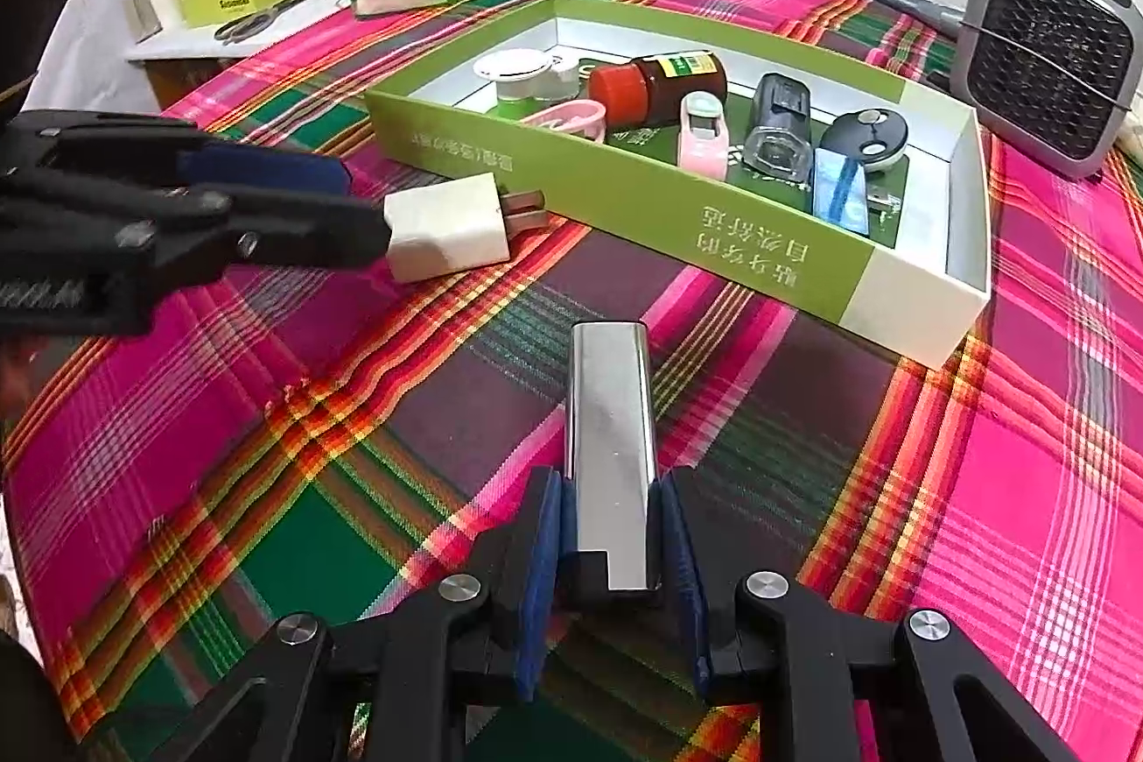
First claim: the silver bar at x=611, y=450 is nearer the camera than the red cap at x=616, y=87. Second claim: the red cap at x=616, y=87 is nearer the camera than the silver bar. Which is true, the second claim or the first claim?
the first claim

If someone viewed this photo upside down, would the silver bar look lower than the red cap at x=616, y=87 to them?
no

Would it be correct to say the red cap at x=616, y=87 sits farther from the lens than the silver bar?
yes

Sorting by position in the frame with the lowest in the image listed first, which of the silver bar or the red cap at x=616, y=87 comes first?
the silver bar

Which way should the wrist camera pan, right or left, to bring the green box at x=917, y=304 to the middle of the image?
right

